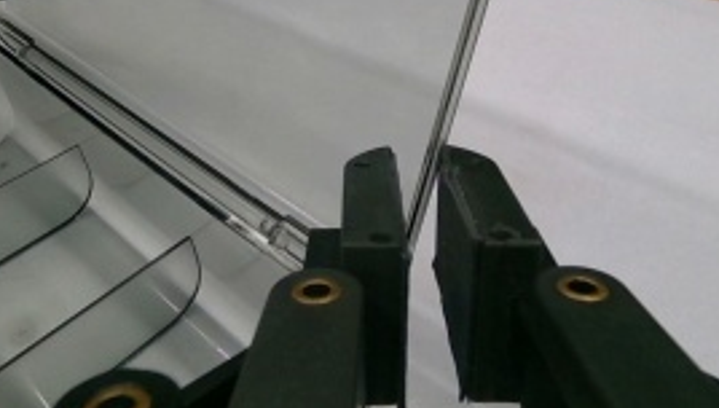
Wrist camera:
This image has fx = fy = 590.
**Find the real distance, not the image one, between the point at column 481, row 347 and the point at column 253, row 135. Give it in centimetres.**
~7.6cm

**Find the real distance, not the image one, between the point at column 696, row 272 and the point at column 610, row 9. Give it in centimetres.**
~16.5cm

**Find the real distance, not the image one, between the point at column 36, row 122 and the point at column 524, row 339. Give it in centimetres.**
~20.0cm

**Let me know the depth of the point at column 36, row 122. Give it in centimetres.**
I'd estimate 21.0cm.

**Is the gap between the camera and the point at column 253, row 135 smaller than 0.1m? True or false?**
False

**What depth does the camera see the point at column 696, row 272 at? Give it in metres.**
About 0.170m.

